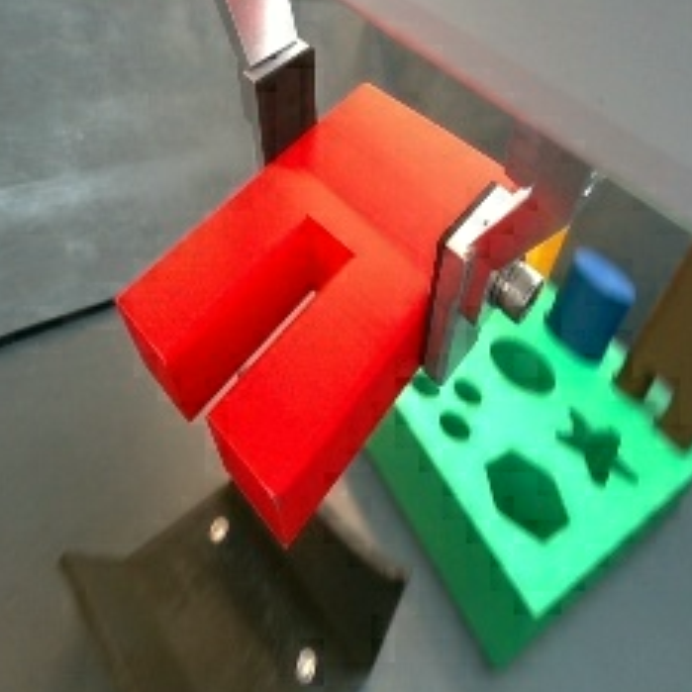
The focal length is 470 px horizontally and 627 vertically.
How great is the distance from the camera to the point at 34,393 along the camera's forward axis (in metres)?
0.306

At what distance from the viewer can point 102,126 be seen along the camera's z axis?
383 mm

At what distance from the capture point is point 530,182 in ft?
0.342

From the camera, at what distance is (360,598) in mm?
224

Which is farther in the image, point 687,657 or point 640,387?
point 640,387

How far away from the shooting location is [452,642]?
0.265 meters

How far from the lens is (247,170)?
0.469 meters

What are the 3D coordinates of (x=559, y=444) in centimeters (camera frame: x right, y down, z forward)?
(14.4, 5.0, 31.2)

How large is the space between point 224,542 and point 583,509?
21.5cm

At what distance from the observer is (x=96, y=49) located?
390mm

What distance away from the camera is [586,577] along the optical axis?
0.270m

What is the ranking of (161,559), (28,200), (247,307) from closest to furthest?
(247,307) < (161,559) < (28,200)

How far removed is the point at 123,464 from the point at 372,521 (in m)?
0.162

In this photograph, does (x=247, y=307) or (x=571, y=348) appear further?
(x=571, y=348)

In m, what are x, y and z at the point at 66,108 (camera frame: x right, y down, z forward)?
(-0.225, -0.144, 0.368)

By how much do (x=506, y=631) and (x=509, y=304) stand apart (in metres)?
0.184

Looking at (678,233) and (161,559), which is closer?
(161,559)

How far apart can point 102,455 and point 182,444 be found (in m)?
0.049

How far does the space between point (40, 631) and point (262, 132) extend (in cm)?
21.3

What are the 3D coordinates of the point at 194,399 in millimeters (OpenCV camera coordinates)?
(-44, 12, 134)

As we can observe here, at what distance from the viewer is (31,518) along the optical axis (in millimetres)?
255

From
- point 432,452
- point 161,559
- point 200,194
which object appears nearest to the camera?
point 161,559

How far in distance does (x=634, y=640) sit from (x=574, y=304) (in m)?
0.185
